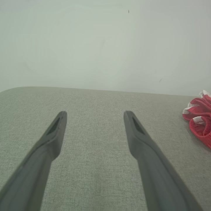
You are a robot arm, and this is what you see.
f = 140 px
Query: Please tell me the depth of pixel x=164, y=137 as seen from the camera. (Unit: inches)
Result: It's roughly 10.9in from the lens.
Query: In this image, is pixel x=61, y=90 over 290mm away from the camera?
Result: Yes.
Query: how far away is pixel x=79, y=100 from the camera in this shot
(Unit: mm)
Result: About 380mm from the camera.
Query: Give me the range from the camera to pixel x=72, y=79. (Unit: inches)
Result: The depth is 24.5in.
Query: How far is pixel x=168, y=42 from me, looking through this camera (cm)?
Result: Its depth is about 57.9cm.
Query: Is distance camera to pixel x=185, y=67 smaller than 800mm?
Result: Yes.
